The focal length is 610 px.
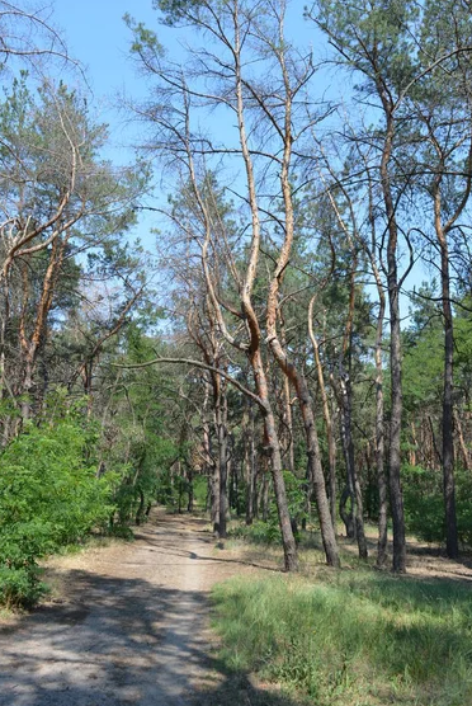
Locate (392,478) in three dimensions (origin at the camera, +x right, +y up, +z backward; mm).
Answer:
(4076, -3248, -15802)

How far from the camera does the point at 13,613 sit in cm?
823

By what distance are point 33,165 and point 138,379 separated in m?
12.6

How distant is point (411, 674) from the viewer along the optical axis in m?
5.55

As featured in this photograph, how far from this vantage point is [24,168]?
13689 millimetres

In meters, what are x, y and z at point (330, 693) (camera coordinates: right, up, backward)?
(0.81, -2.92, -5.23)

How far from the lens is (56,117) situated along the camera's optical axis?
14790mm

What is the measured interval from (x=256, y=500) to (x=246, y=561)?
25112mm

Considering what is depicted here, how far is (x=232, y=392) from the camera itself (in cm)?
3613

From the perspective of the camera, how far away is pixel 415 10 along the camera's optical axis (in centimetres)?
1178

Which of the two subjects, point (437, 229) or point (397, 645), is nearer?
point (397, 645)

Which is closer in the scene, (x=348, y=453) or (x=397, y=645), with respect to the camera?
(x=397, y=645)

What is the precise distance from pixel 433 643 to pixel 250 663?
1.89m

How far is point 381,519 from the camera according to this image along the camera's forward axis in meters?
18.4

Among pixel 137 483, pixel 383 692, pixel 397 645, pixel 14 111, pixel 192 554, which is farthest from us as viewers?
pixel 137 483

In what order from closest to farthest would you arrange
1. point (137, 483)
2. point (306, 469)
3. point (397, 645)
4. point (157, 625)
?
point (397, 645), point (157, 625), point (137, 483), point (306, 469)

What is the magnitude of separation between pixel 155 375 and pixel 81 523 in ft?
53.8

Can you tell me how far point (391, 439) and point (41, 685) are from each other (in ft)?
38.7

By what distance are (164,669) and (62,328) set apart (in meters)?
21.3

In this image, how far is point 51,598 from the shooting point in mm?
9866

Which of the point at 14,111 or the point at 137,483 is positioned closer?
the point at 14,111

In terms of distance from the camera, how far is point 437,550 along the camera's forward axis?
23.4 metres

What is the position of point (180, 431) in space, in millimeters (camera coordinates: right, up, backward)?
(-3458, -4887, -38088)
